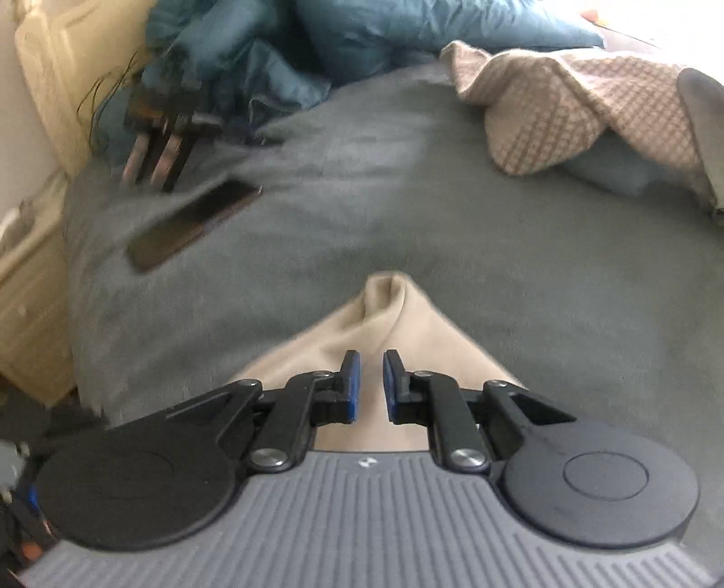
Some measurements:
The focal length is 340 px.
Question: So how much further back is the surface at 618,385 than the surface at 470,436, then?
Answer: 10.3 centimeters

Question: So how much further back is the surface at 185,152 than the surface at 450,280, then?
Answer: 17.1 centimeters

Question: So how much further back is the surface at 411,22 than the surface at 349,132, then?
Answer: 10.7 centimeters

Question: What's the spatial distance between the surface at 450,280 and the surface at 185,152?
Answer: 41.4 centimeters

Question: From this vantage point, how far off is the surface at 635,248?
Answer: 23.9 centimeters

